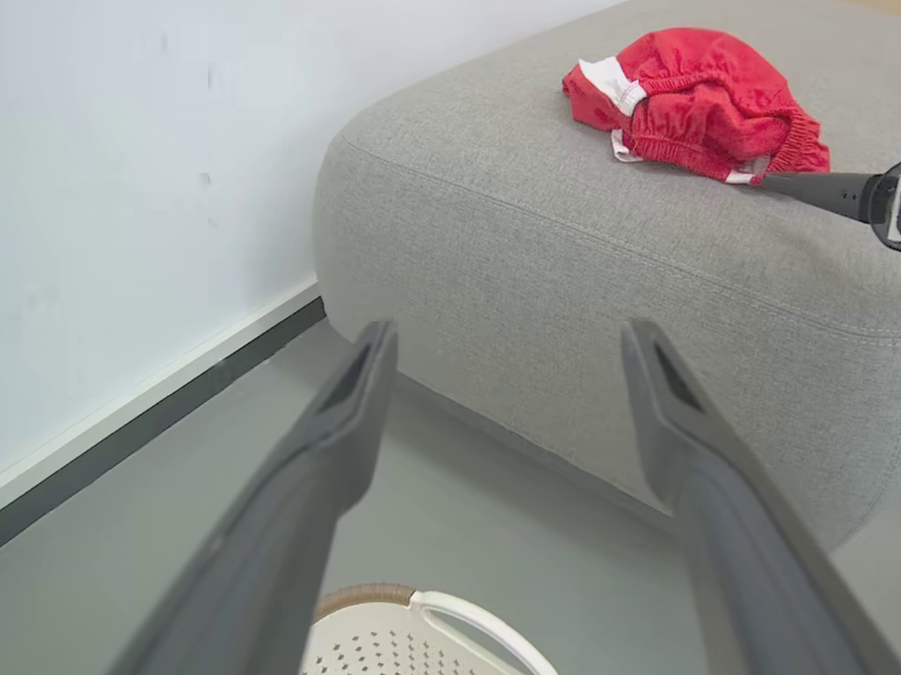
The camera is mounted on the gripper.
the red garment overall length ... 19.9 cm
